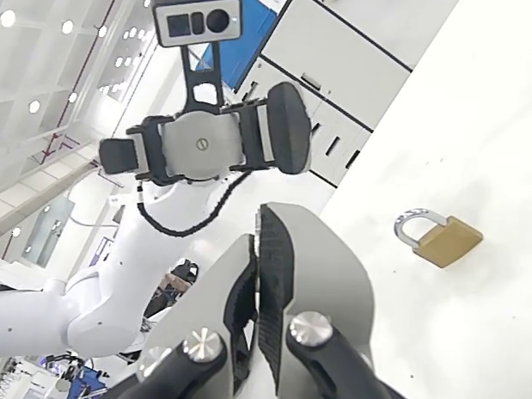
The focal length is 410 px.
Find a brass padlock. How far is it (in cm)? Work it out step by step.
Position in the image: (449, 238)
Edge pixels: (423, 258), (445, 218)
Size in pixels = sqrt((445 - 423)**2 + (258 - 218)**2) = 46 px
Real size ~ 3.8 cm
Distance from the camera = focal length * real size / size in pixels = 410 * 3.8 / 46 = 33.9 cm
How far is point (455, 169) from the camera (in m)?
0.392
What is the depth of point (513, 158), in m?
0.325
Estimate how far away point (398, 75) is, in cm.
198.9
